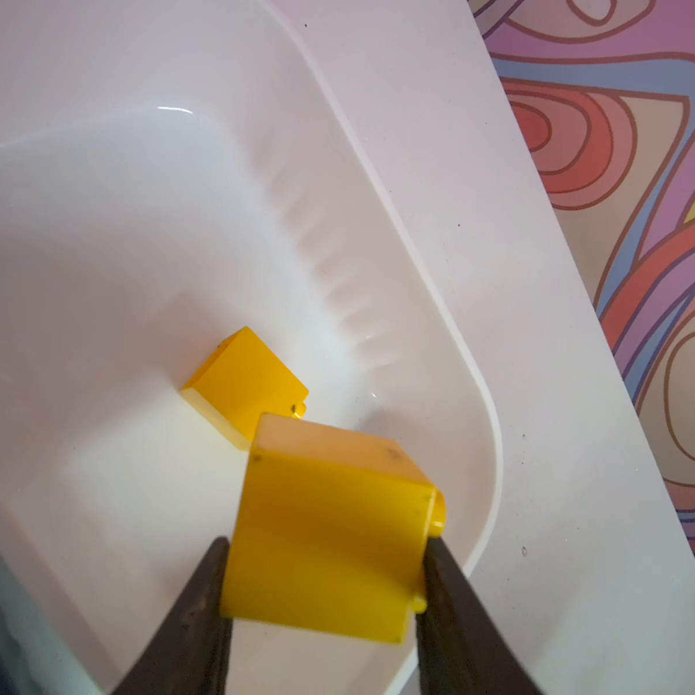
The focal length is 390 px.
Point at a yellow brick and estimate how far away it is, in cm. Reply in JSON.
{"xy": [341, 510], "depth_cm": 7.9}
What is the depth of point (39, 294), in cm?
15.1
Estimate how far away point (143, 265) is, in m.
0.174
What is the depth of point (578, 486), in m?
0.310
